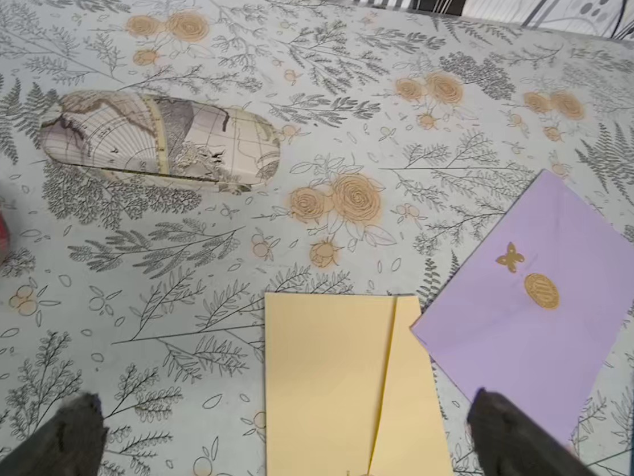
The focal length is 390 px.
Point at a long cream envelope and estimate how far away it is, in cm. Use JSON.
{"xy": [359, 465], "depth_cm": 21.6}
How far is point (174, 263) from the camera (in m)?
0.252
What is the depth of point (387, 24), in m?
0.427
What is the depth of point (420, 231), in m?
0.302
